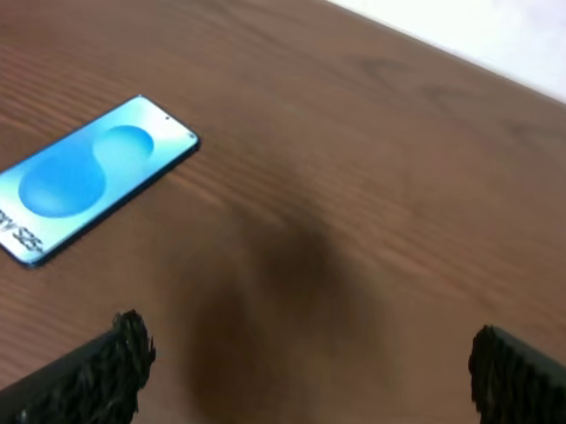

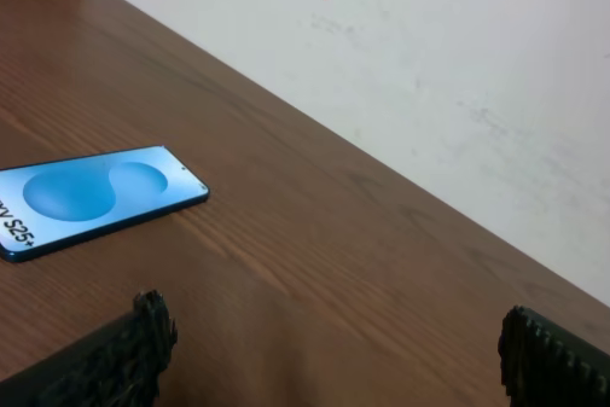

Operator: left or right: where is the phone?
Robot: left
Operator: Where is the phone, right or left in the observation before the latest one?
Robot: left
